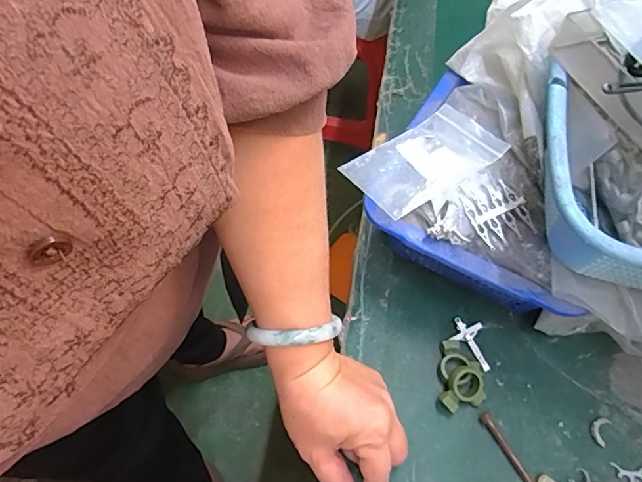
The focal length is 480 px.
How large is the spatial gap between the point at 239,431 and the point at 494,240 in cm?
85.5

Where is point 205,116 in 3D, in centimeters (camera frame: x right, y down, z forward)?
(-4.2, -4.6, 17.8)

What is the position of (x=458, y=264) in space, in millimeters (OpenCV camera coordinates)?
(104, 18, 366)

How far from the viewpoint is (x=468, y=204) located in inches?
15.13

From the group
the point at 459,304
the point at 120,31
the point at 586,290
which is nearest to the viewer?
the point at 120,31

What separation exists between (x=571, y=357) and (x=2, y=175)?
16.99 inches

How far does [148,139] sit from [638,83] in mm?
300

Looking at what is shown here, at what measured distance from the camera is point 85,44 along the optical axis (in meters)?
0.13

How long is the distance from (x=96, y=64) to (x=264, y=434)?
3.363 ft

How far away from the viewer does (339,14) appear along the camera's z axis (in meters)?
0.25

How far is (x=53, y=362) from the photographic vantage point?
0.17 meters

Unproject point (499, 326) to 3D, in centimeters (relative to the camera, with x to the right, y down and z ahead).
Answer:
(15.9, 7.5, 42.8)

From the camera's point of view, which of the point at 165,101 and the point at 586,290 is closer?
the point at 165,101

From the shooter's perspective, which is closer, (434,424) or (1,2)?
(1,2)

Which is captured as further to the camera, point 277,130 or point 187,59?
point 277,130

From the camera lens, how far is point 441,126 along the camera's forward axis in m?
0.43

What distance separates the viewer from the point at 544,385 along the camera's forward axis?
0.40m

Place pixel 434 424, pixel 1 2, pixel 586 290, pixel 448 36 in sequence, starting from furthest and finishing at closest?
pixel 448 36 → pixel 434 424 → pixel 586 290 → pixel 1 2

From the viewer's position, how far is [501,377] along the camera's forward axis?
40.3 cm

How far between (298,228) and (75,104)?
6.72 inches

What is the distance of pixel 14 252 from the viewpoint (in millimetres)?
142

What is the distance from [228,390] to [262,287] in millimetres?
861

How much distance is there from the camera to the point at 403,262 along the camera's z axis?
0.46 metres
